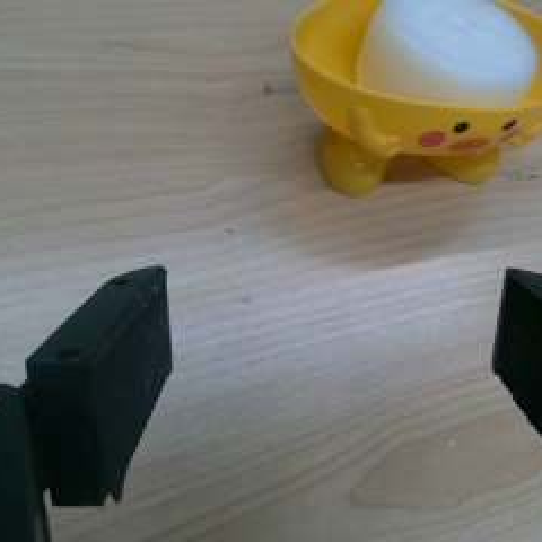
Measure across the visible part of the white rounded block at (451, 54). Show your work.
Actual span ~ 6.5 cm
Edges: (360, 54), (536, 54)
Span in the image = 536 - 360 = 176 px
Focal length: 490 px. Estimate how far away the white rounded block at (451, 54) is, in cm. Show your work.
Depth = focal length * actual span / span in the image = 490 * 6.5 / 176 = 18.1 cm
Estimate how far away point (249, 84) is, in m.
0.24
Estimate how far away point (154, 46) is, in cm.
24.1
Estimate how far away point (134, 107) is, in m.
0.22
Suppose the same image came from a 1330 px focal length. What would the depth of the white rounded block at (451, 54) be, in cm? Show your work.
Depth = focal length * actual span / span in the image = 1330 * 6.5 / 176 = 49.1 cm
